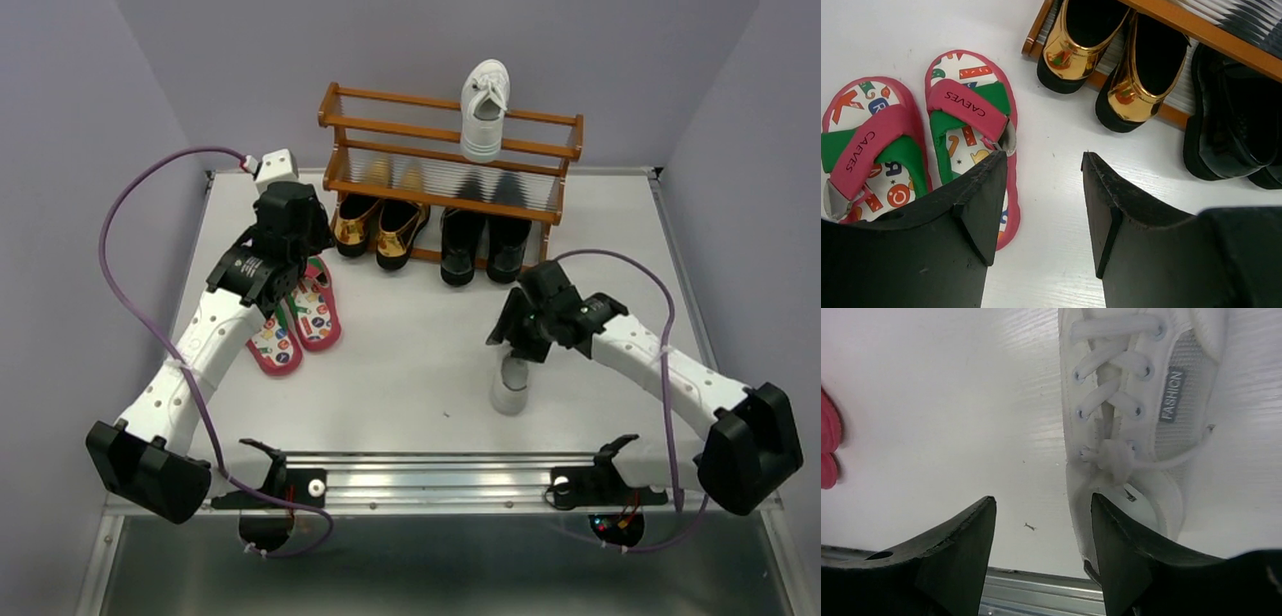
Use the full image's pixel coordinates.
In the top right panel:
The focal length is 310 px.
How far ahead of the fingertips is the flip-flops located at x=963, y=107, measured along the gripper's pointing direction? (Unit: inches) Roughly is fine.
6 inches

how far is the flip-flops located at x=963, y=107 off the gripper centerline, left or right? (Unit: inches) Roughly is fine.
4 inches to the left

